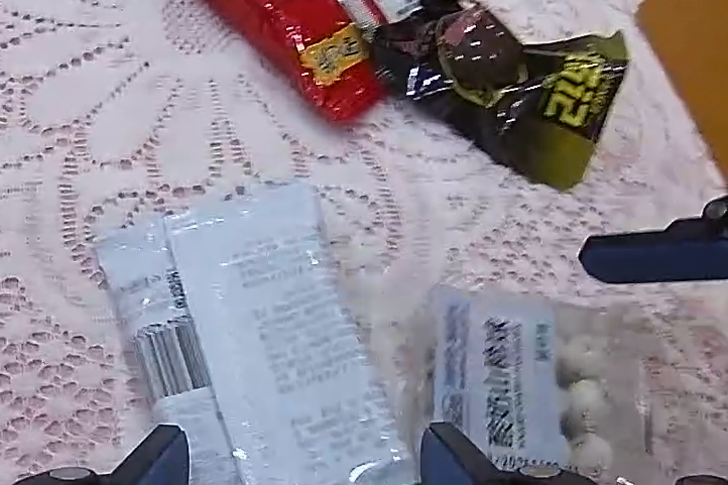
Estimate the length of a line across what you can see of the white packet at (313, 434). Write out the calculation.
True size ≈ 4.3 cm
Opposite edges: (237, 462), (389, 408)
Size in the image = √((389 − 237)² + (462 − 408)²) = 161 px
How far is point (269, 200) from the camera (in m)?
0.232
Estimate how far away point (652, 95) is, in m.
0.341
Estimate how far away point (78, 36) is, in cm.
25.0
